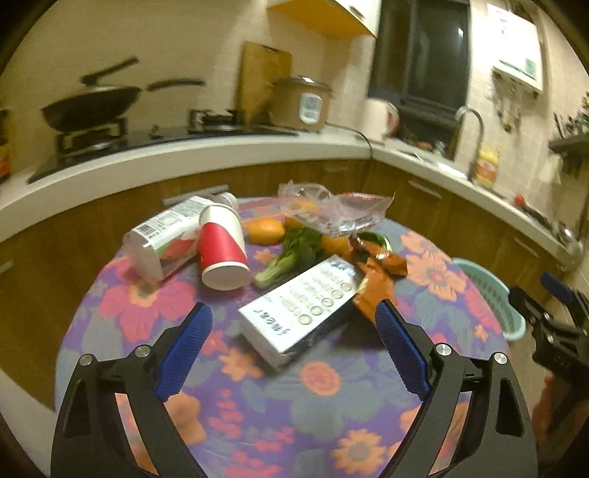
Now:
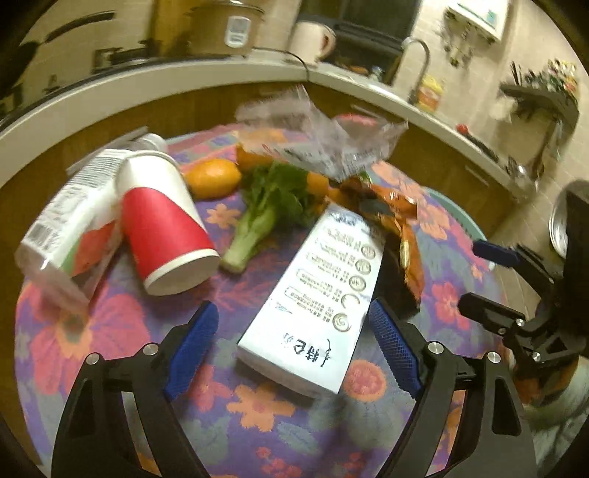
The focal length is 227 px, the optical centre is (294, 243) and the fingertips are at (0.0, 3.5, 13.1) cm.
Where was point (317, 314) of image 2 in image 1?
[291, 310]
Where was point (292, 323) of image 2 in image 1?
[272, 309]
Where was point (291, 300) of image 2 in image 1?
[278, 299]
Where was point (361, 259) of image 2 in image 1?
[338, 290]
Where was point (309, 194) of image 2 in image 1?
[322, 249]
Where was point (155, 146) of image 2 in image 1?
[229, 202]
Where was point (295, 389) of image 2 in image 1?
[262, 353]
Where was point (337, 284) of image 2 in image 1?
[312, 299]
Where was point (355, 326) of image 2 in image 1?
[313, 324]
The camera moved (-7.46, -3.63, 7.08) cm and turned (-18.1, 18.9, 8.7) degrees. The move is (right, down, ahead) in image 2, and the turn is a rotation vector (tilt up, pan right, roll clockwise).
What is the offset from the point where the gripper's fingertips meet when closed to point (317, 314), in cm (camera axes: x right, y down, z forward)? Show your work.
In image 1: (291, 310)
Lens distortion: small
With the camera's turn undone = (291, 310) rotated by (18.1, -18.9, -8.7) degrees = (220, 243)
Parallax in x = 220 - 317 = -97 px
Pixels from centre = 220 - 294 = -74 px
Depth = (focal length * move right - pixels from centre * move ahead) / parallax = (227 * (-7.46) - (-74) * 7.08) / (-97) = (-1693.42 - (-523.92)) / (-97) = -1169.5 / (-97) = 12.1 cm
Right of the camera = (x - centre x) * depth / focal length = (317 - 294) * 12.1 / 227 = 1.2 cm
Down from the camera = (y - centre y) * depth / focal length = (314 - 243) * 12.1 / 227 = 3.8 cm
From the fingertips = (right, down, depth) - fingertips = (1.2, 3.8, 12.1) - (0.0, 3.5, 13.1) = (1.2, 0.3, -1.0) cm
Between the fingers? yes
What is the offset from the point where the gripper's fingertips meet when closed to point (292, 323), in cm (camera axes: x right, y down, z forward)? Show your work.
In image 1: (272, 309)
Lens distortion: small
With the camera's turn undone = (272, 309) rotated by (18.1, -18.9, -8.7) degrees = (199, 246)
Parallax in x = 199 - 292 = -93 px
Pixels from centre = 199 - 294 = -95 px
Depth = (focal length * move right - pixels from centre * move ahead) / parallax = (227 * (-7.46) - (-95) * 7.08) / (-93) = (-1693.42 - (-672.6)) / (-93) = -1020.82 / (-93) = 11.0 cm
Right of the camera ≈ -0.1 cm
Down from the camera ≈ 4.1 cm
From the fingertips = (right, down, depth) - fingertips = (-0.1, 4.1, 11.0) - (0.0, 3.5, 13.1) = (-0.1, 0.6, -2.1) cm
Between the fingers? yes
